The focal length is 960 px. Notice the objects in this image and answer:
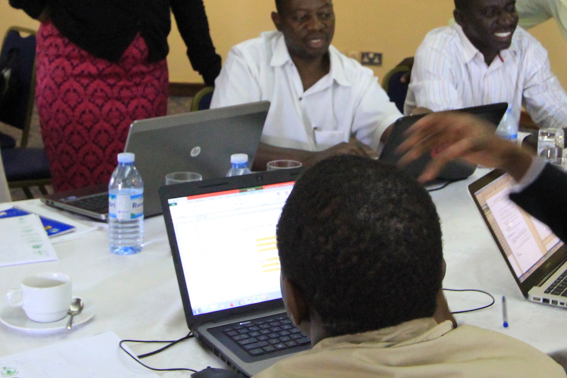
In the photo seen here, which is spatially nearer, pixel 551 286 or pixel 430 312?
pixel 430 312

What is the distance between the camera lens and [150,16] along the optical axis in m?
3.28

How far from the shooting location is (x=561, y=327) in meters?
1.90

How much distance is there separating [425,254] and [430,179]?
1.12 m

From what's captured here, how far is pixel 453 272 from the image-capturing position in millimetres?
2173

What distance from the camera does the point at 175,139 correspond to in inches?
88.0

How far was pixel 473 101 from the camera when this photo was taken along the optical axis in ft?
11.4

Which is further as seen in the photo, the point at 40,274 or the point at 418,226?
the point at 40,274

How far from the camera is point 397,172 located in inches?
44.7

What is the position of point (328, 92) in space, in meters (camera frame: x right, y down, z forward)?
(0.15, -0.32, 3.16)

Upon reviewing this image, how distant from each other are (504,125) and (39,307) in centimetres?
171

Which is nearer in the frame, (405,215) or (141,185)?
(405,215)

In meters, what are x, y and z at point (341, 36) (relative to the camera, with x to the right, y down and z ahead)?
(0.46, -1.20, 7.50)

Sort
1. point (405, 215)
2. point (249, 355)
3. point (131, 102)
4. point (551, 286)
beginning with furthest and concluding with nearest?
1. point (131, 102)
2. point (551, 286)
3. point (249, 355)
4. point (405, 215)

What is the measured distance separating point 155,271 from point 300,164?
0.54 meters

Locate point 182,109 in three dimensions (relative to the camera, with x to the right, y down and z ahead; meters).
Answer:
(-0.77, -0.61, 7.33)

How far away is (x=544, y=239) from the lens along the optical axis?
222cm

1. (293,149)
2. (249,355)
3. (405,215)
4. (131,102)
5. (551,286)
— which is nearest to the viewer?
(405,215)

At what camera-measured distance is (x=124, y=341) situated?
1.77 meters

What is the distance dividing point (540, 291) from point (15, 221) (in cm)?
125

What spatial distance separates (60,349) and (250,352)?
333 millimetres

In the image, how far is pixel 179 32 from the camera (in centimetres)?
373

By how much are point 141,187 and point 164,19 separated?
129 cm
